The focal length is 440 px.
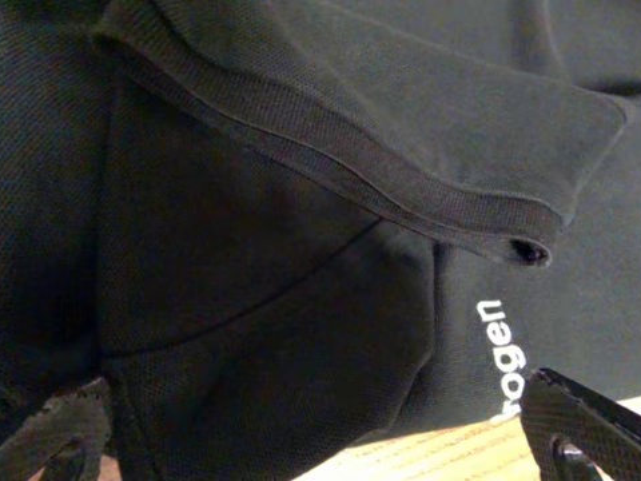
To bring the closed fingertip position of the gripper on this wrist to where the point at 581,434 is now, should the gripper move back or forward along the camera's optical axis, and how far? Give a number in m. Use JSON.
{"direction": "back", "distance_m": 0.021}

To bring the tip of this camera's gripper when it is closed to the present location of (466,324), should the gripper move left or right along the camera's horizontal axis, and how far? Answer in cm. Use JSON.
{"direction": "right", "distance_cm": 4.9}

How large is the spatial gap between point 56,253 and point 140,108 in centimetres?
3.9

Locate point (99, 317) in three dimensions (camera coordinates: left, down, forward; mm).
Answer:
(49, 17, 95)

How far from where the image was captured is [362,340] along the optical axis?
0.382ft

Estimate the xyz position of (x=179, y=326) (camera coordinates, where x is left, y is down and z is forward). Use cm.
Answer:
(3.3, 2.0, 10.1)

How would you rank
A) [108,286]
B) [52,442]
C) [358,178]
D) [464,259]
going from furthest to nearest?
[464,259], [358,178], [108,286], [52,442]

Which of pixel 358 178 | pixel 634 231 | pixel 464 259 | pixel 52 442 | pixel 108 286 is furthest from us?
pixel 634 231

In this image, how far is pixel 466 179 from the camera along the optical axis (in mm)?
120

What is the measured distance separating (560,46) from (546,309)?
124 mm

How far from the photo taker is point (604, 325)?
0.542 feet

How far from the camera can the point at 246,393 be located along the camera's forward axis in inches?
4.05

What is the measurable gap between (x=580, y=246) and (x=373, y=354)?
109 millimetres

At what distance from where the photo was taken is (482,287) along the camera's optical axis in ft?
0.483

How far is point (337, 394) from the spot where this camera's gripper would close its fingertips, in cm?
1.4

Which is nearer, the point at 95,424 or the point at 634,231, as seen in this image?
the point at 95,424

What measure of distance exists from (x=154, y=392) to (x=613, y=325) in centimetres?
16.7

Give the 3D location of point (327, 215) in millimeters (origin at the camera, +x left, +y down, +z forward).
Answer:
(-2, -7, 124)

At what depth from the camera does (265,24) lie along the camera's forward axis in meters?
0.103

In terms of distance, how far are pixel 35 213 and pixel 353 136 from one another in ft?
0.240

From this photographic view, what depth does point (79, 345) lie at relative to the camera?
9.4 centimetres

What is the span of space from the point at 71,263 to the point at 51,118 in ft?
0.106

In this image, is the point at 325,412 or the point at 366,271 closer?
the point at 325,412

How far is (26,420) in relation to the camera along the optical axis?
0.227ft

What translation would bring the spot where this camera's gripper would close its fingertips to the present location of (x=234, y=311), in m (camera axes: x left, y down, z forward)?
(0.020, -0.016, 0.013)

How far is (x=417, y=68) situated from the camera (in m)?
0.127

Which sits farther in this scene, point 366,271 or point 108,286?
point 366,271
